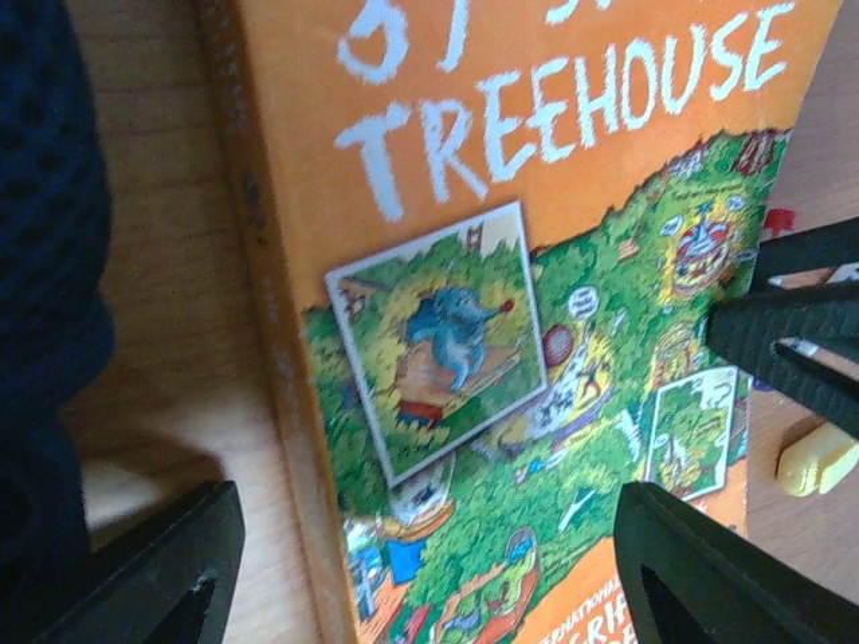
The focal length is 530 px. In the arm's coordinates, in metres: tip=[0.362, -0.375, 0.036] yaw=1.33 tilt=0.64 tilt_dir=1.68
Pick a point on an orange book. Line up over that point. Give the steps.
Orange book: at (502, 200)
Spot straight below the gripper: (428, 513)
Offset right in the picture ≈ 0.011 m
Offset up in the picture ≈ 0.055 m
Picture right, in the arm's axes = (cos(yaw), sin(yaw)) = (cos(1.33), sin(1.33)) = (0.238, 0.971)
Picture up, in the arm's axes = (-sin(yaw), cos(yaw)) = (-0.971, 0.238)
Move = offset right × picture right + offset up × picture up = 0.011 × (0.238, 0.971) + 0.055 × (-0.971, 0.238) = (-0.051, 0.024) m
New position = tip + move = (0.362, -0.375) + (-0.051, 0.024) = (0.311, -0.351) m
Length of the move = √((-0.051)² + 0.024²) = 0.056 m
Lined up before the move (within 0.02 m)? 0.056 ≥ 0.02, so no
